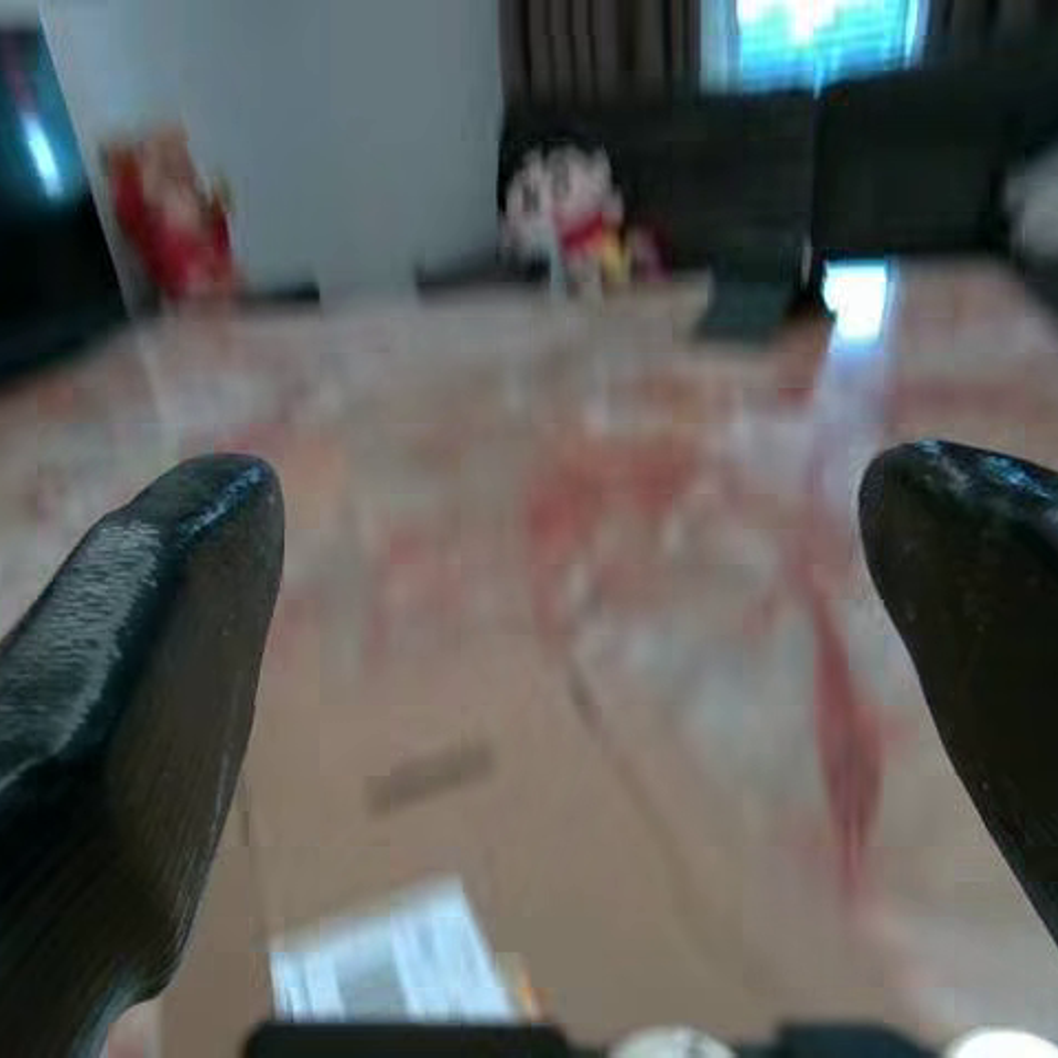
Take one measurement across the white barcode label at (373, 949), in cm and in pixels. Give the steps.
Real span ≈ 5.3 cm
Edges: (272, 949), (488, 949)
Span in the image = 488 - 272 = 216 px
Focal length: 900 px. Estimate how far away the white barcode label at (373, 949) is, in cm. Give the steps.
Depth = focal length · real span / span in the image = 900 · 5.3 / 216 = 22.1 cm
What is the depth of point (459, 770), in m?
0.262
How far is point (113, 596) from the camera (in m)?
0.066
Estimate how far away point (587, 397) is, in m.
0.601
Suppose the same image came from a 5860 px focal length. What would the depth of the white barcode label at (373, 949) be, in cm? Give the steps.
Depth = focal length · real span / span in the image = 5860 · 5.3 / 216 = 143.8 cm
